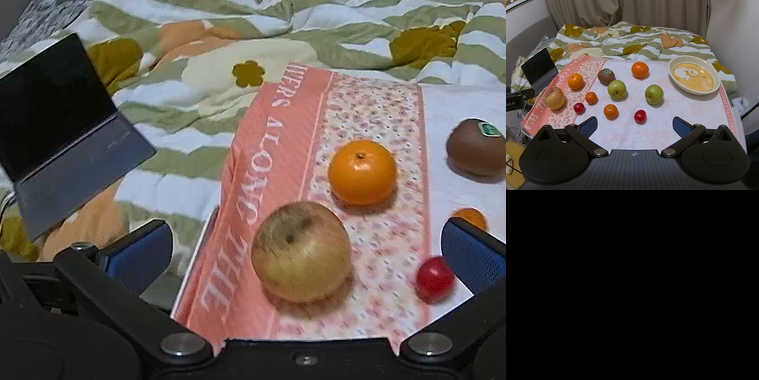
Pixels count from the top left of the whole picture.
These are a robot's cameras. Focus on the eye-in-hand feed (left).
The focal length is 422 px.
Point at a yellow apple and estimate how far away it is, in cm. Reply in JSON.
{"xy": [302, 252], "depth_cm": 26.9}
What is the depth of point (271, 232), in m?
0.287
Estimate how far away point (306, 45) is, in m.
0.874
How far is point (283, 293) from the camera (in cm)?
27.2
